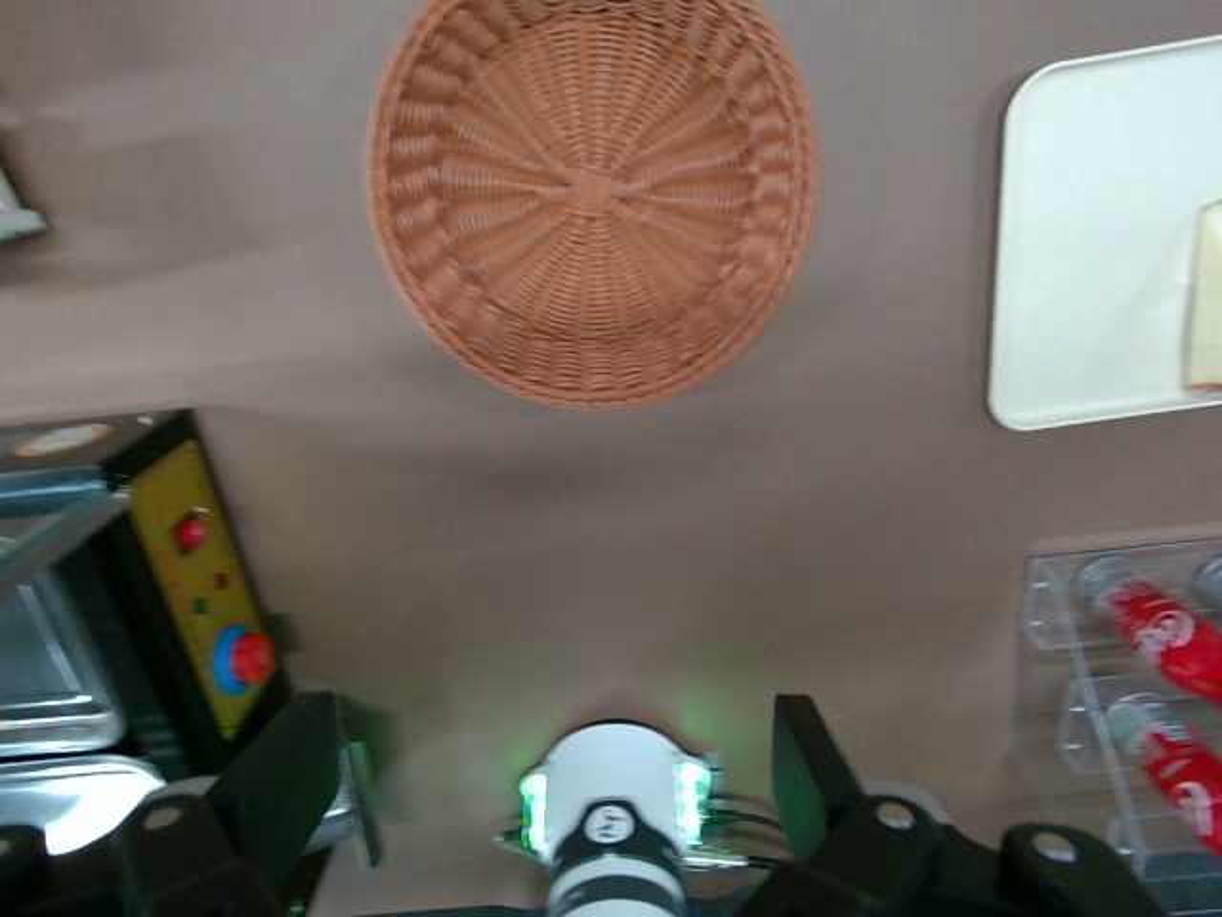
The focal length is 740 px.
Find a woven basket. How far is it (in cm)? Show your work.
Pixel: (596, 170)
Opposite edges: (373, 204), (814, 204)
Apparent size = 814 − 373 = 441 px
Real size ≈ 28.9 cm
Depth = focal length × real size ÷ apparent size = 740 × 28.9 ÷ 441 = 48.5 cm
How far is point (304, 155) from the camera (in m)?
0.522
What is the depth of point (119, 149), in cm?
52.1
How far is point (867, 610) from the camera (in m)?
0.681
